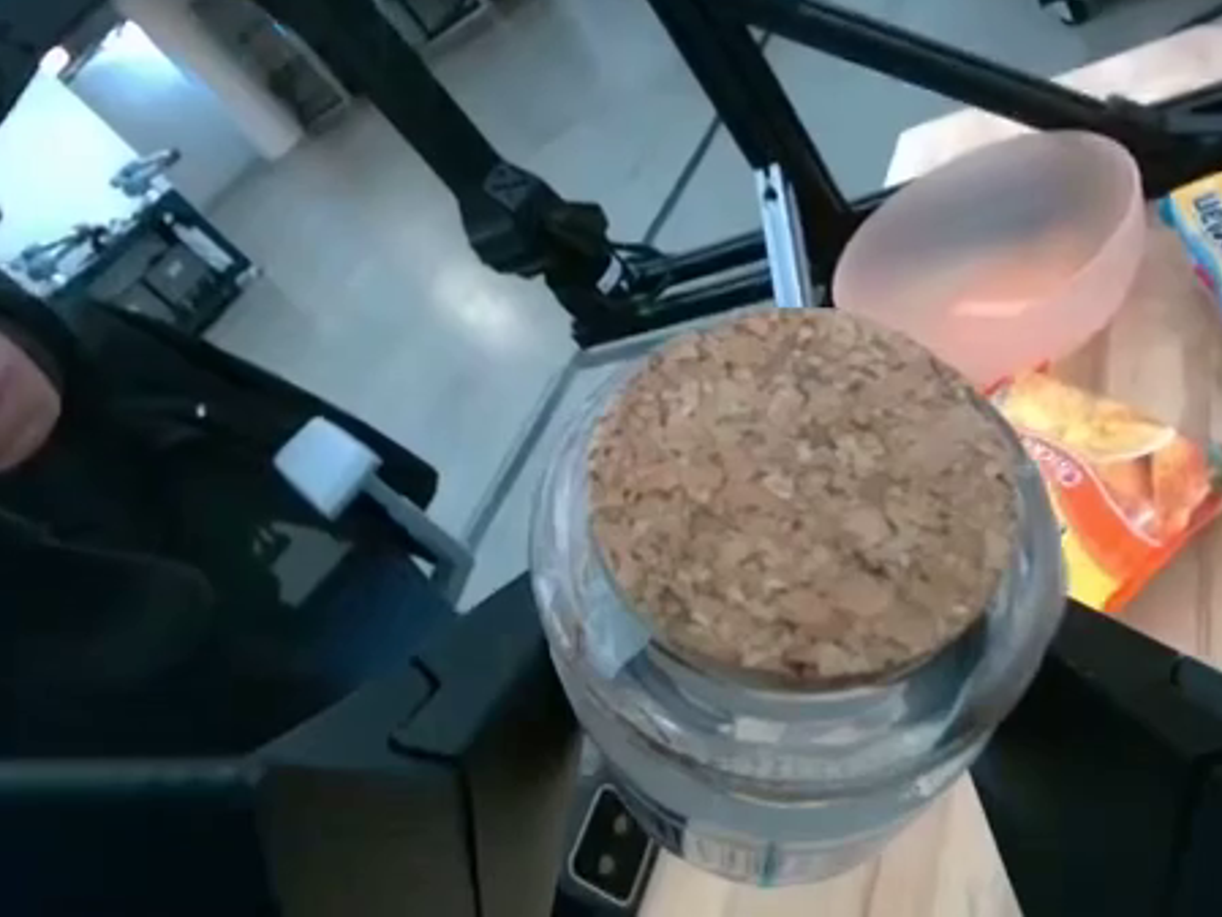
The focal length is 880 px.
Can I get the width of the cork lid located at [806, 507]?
3.3 cm.
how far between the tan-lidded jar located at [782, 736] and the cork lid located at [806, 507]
1.8 cm.
